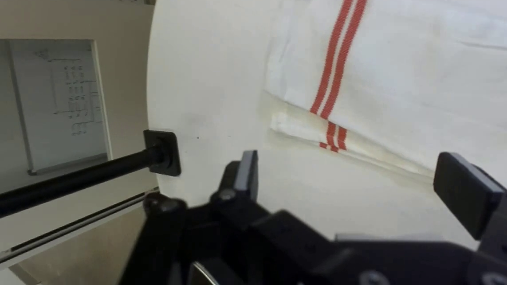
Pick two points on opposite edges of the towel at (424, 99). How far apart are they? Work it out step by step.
Real size ≈ 16.2 cm
Edges: (410, 172), (444, 3)
Apparent size = √((444 - 410)² + (172 - 3)²) = 172 px
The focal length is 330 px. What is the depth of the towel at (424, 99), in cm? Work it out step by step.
Depth = focal length · real size / apparent size = 330 · 16.2 / 172 = 31.1 cm
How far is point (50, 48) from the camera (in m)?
1.130
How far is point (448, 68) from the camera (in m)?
0.295
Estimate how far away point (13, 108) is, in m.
1.104
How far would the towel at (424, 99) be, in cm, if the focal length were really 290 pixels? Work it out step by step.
Depth = focal length · real size / apparent size = 290 · 16.2 / 172 = 27.3 cm
